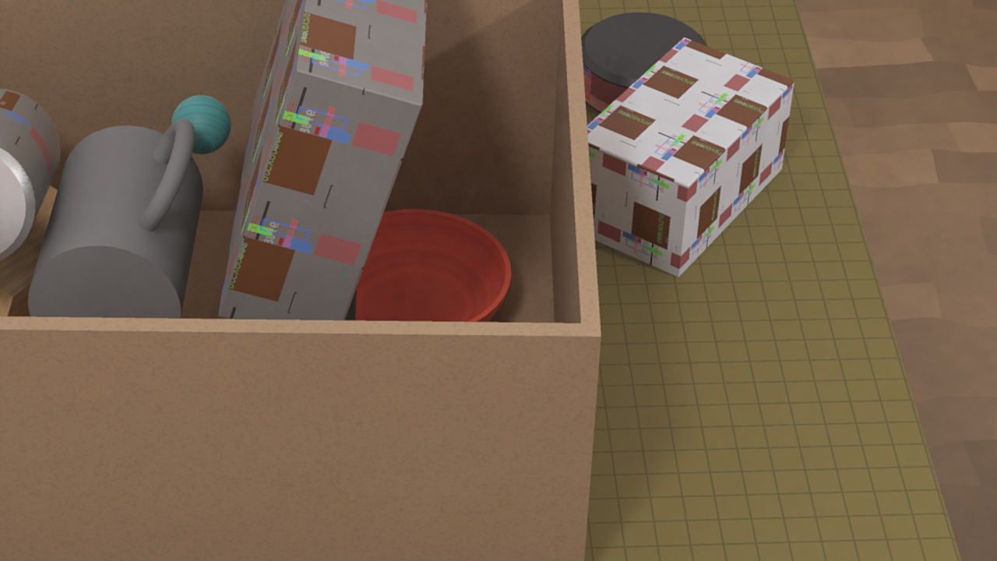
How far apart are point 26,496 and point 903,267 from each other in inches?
53.57

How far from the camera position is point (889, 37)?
8.305ft

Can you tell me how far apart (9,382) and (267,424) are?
120 mm

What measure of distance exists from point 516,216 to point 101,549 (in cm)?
35.9

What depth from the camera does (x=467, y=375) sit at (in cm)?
97.1

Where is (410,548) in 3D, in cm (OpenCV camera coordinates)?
(-4.4, 13.3, 104.8)

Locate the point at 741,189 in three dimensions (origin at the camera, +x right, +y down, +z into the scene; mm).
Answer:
(148, -55, 1281)

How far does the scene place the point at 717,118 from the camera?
1.25m

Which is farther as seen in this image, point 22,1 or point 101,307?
point 22,1

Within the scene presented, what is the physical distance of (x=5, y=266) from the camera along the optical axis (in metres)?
1.12

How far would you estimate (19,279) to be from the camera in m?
1.11

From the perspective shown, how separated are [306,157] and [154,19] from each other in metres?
0.25

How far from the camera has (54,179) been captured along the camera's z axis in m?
1.26

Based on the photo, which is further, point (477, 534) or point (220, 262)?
point (220, 262)

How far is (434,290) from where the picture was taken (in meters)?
1.22

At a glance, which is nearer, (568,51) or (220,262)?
(568,51)

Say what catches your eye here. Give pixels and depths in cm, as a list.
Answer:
- mug (121, 227): 104.8 cm

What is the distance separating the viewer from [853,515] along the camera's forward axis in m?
1.11
